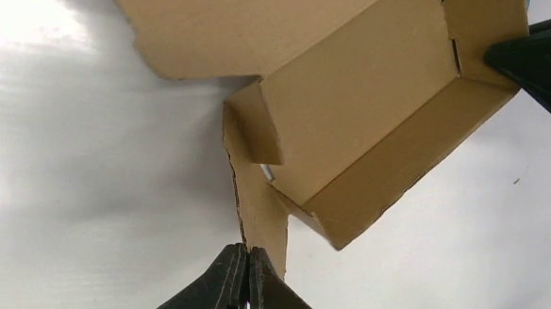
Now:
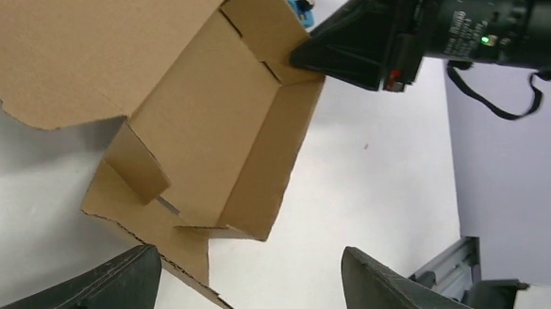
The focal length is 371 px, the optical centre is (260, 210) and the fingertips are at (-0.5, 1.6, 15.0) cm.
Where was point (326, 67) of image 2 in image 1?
[528, 79]
